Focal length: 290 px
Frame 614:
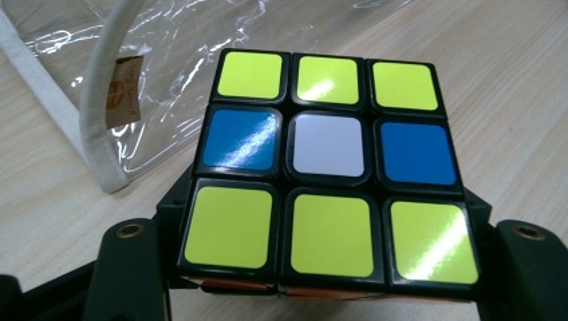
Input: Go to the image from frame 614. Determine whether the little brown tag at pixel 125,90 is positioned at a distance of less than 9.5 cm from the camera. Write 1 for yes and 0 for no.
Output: 0
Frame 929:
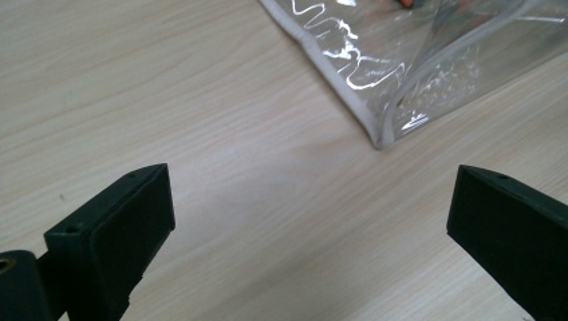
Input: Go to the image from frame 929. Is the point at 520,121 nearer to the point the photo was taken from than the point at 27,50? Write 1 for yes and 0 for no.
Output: 1
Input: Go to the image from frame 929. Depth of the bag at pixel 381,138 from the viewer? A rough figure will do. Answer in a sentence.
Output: That's 20 cm.
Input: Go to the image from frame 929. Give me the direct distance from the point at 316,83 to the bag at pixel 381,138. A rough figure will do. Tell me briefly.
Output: Approximately 6 cm.
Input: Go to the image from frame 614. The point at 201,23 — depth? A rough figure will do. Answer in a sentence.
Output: I'd say 18 cm.
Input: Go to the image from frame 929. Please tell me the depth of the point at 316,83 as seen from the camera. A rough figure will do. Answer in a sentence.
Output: It's roughly 22 cm from the lens.
